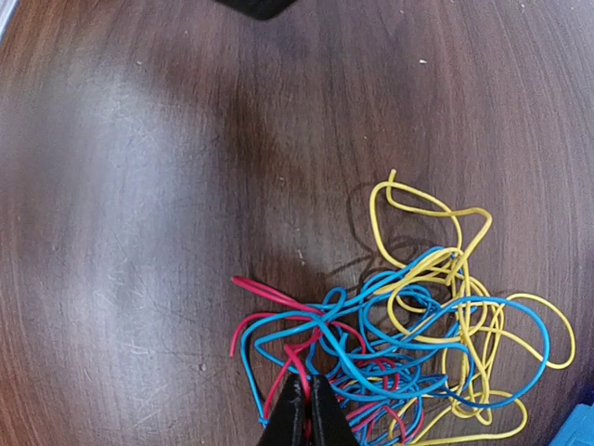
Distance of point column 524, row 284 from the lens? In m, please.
0.154 metres
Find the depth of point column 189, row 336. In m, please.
0.131 metres
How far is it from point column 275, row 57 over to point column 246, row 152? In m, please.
0.054 metres
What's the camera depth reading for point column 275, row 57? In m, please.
0.146 metres
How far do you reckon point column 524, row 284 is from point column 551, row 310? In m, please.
0.037 metres
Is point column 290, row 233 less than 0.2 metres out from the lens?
yes
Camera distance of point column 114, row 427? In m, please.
0.120 metres
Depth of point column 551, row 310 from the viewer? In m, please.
0.156 metres
